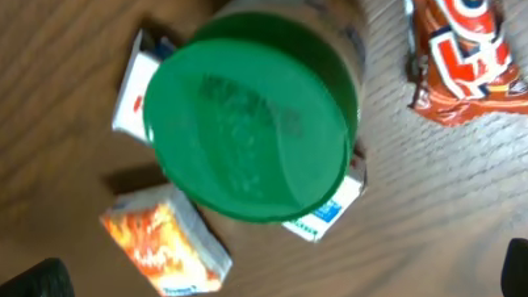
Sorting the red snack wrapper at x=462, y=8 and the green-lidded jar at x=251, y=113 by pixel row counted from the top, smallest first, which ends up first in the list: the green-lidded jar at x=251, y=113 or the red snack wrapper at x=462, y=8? the red snack wrapper
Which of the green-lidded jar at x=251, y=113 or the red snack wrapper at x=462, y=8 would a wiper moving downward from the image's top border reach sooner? the red snack wrapper
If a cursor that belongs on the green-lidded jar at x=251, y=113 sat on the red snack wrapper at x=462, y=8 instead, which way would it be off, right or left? right
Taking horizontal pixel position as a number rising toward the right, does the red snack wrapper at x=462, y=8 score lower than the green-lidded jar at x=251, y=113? no
